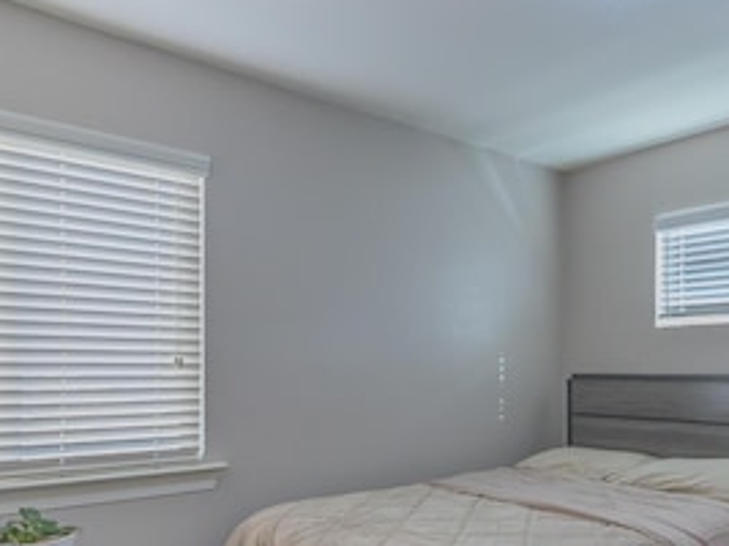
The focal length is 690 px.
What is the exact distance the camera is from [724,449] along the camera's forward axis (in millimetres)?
2918

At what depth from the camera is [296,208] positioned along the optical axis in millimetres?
3247

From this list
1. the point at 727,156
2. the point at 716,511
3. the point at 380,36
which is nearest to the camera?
the point at 716,511

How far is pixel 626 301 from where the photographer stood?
12.3 feet

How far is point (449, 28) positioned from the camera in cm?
266

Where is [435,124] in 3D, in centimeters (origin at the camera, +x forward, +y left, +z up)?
(360, -39, 71)

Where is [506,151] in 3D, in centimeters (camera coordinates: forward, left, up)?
(398, -83, 66)

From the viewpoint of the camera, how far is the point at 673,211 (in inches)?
141

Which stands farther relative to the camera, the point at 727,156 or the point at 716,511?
the point at 727,156

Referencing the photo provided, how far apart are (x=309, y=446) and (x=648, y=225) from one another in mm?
2170

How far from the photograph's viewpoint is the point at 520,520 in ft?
7.54

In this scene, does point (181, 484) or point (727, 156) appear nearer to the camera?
point (181, 484)

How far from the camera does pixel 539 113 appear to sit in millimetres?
3379

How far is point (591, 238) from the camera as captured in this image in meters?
4.04

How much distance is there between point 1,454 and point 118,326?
581 mm

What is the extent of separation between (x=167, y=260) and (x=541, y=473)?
1.95 metres

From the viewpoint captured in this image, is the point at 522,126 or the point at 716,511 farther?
the point at 522,126

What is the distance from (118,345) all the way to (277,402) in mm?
657

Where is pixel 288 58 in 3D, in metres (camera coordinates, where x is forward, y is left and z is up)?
(3.00, 0.26, 0.80)

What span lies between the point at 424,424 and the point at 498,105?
158 centimetres

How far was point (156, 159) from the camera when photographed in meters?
2.94

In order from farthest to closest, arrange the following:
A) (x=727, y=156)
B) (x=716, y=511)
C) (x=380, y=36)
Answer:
1. (x=727, y=156)
2. (x=380, y=36)
3. (x=716, y=511)

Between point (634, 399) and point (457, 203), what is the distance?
141 centimetres
